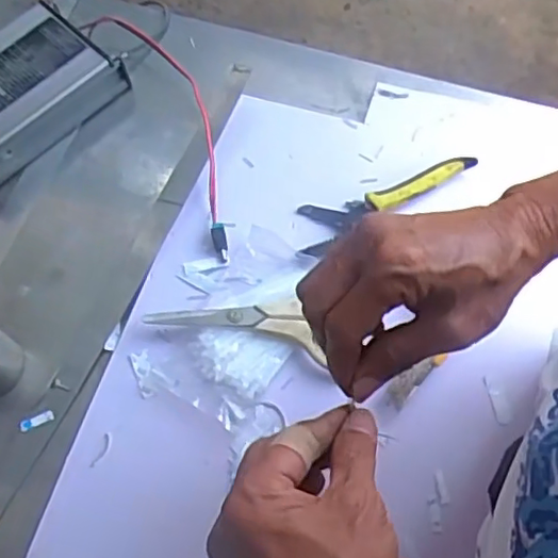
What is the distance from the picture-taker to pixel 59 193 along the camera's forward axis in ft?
1.96

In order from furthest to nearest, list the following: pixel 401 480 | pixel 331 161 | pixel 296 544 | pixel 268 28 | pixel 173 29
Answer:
pixel 268 28 > pixel 173 29 > pixel 331 161 > pixel 401 480 > pixel 296 544

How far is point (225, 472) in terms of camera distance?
0.49 meters

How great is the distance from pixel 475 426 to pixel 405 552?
0.344ft

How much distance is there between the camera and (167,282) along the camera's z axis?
0.56m

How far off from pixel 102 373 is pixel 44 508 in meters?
0.11

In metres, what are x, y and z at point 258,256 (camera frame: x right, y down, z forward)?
(-0.018, -0.020, 0.563)

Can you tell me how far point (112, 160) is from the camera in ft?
2.04

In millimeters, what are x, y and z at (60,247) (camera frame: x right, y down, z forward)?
(-191, -27, 582)

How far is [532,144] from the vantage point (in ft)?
1.99

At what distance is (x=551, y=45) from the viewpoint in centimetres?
164.4

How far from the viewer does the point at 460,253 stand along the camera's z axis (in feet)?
1.04

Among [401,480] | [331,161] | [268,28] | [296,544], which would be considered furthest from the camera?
[268,28]

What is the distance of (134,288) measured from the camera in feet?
1.89

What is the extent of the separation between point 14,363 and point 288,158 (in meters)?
0.30

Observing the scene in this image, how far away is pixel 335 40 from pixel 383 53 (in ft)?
0.46

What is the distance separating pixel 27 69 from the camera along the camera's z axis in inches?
24.47

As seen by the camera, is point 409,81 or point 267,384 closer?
point 267,384

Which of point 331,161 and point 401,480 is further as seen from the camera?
point 331,161

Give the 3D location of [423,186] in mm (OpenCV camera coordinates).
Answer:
(126, -80, 569)

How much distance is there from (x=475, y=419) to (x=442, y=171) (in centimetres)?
21.7

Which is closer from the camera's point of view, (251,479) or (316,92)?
(251,479)

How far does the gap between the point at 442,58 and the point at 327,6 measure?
37.2cm
